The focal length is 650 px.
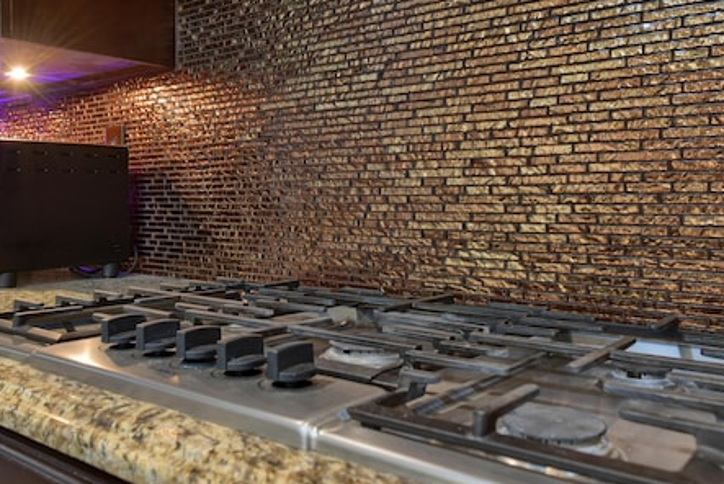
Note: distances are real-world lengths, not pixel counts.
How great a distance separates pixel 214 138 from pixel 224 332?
2.64 feet

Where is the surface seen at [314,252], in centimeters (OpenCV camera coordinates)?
(-11, 2, 151)

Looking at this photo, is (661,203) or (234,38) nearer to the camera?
(661,203)

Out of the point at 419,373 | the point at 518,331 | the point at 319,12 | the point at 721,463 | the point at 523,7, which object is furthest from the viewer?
the point at 319,12

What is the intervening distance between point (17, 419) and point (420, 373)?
0.46 m

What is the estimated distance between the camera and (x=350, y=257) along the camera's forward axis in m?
1.44

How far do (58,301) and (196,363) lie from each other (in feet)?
1.95

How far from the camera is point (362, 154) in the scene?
1.41 meters

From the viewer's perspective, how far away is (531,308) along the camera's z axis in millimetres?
1119

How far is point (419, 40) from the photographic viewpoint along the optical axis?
1301mm

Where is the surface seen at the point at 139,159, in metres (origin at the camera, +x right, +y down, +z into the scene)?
(-0.66, -0.25, 1.93)

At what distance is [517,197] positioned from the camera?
1.18m

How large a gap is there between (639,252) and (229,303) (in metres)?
0.71

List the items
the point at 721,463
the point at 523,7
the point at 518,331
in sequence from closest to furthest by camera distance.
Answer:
the point at 721,463 < the point at 518,331 < the point at 523,7

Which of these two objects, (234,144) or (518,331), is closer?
(518,331)

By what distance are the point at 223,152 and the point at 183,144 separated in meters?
0.17

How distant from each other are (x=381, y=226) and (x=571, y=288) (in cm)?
42

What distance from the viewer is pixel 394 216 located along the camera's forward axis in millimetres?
1357

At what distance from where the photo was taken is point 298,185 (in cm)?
154

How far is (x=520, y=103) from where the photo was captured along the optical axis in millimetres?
1170

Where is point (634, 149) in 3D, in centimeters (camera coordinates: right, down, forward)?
(45, -15, 105)

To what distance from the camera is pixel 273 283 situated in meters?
1.43

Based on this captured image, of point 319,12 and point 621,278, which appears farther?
point 319,12
